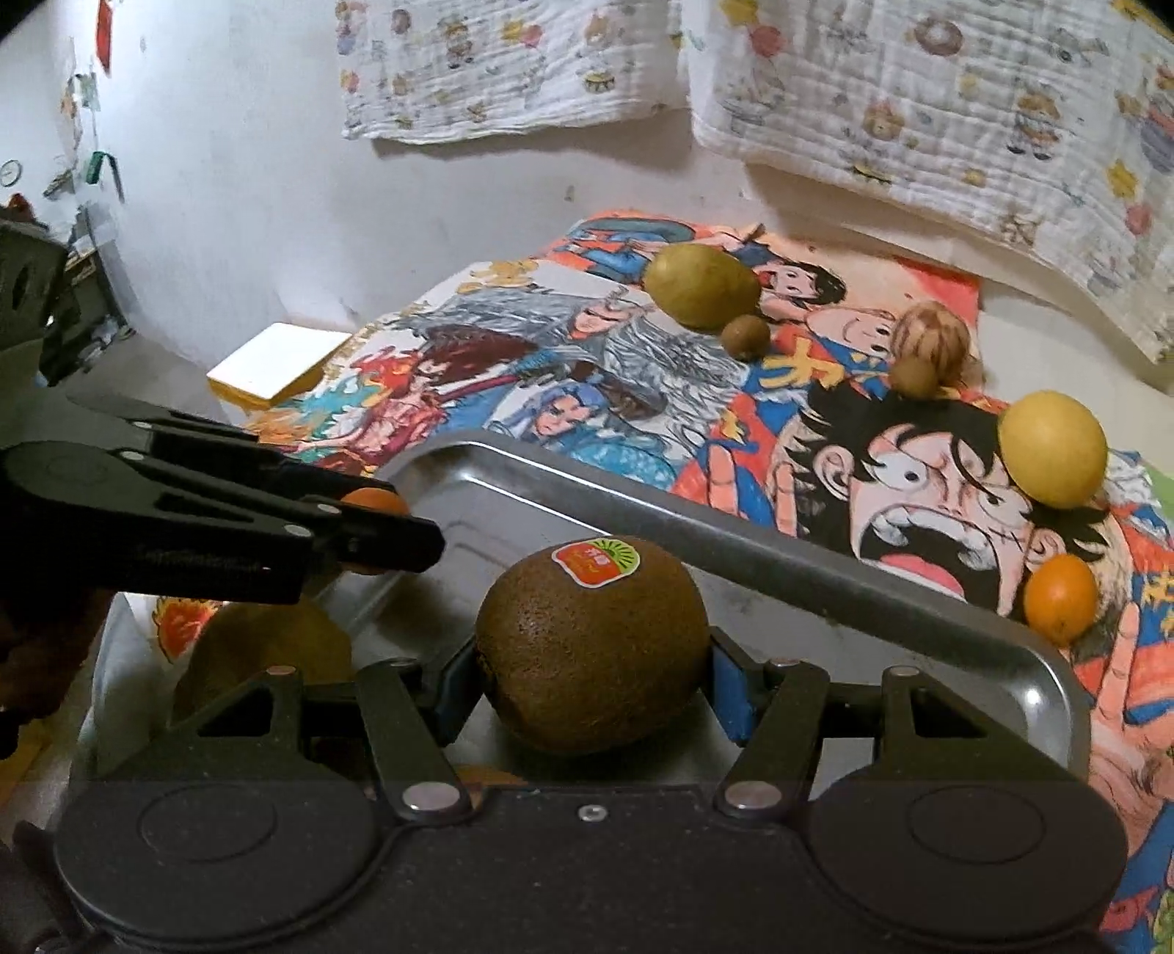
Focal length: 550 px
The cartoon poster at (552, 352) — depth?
0.314 m or so.
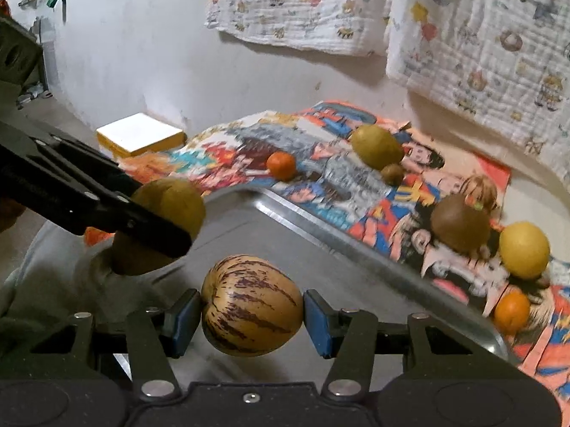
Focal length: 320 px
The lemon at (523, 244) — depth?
0.223 m or so.
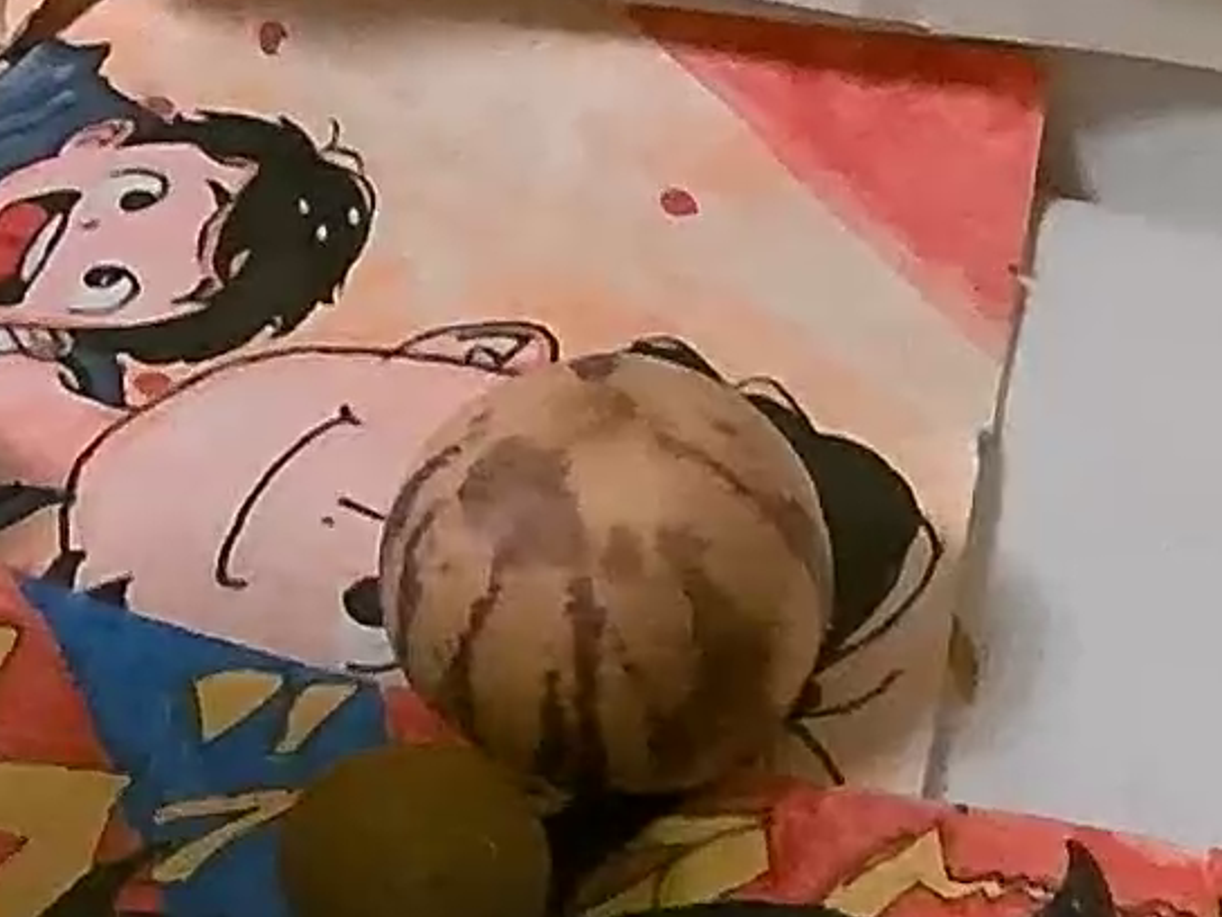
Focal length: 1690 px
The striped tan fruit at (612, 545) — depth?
0.171 m or so.
